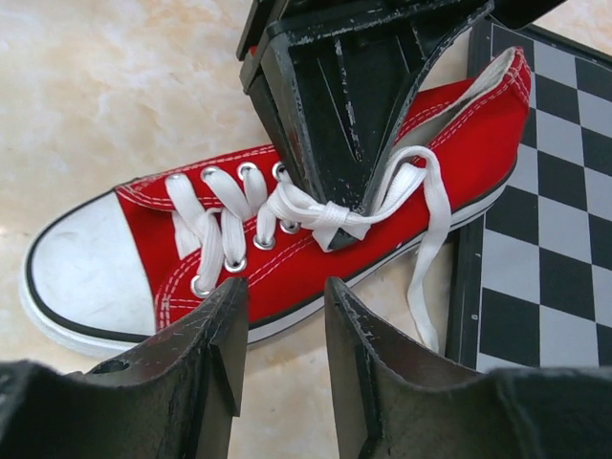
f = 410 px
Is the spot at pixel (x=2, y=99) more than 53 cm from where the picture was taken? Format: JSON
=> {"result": false}
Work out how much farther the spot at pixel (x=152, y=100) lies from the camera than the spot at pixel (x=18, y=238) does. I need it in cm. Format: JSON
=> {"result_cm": 4.7}
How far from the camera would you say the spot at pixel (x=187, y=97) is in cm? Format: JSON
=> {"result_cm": 24.9}
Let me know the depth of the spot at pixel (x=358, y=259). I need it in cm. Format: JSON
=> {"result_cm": 18.7}
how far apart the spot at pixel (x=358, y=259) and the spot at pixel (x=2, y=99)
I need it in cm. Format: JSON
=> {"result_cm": 20.9}
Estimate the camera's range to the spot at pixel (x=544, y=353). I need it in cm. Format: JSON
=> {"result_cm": 21.8}
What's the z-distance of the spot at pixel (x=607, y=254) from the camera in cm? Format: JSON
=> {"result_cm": 25.4}
